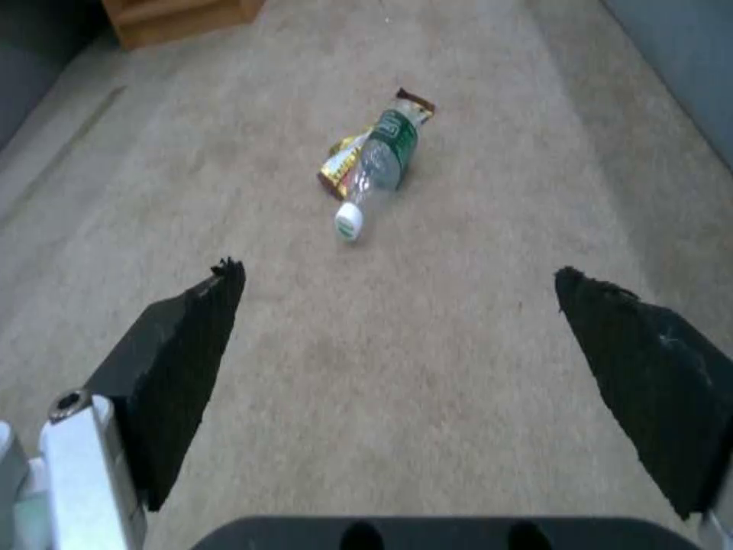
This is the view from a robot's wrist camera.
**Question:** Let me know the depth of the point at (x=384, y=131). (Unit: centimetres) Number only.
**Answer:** 47.7

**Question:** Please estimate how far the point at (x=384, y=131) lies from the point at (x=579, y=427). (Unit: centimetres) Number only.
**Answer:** 32.7

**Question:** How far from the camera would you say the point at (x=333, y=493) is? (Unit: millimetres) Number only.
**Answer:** 310

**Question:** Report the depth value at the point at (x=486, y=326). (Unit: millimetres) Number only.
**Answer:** 369

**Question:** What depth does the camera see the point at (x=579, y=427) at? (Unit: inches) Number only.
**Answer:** 11.9

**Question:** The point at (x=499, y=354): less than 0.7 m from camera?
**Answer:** yes

